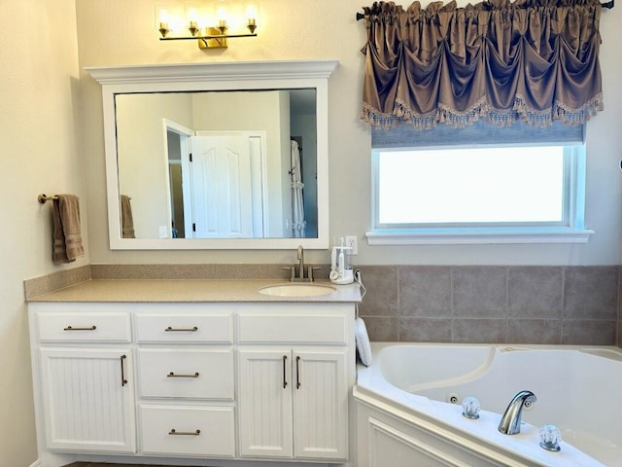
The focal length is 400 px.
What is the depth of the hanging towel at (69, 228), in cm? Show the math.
Endpoints: (67, 194), (68, 263)
True size ≈ 38.0 cm
Apparent size = sqrt((68 - 67)^2 + (263 - 194)^2) = 69 px
Distance from the camera = focal length * true size / apparent size = 400 * 38.0 / 69 = 220.3 cm
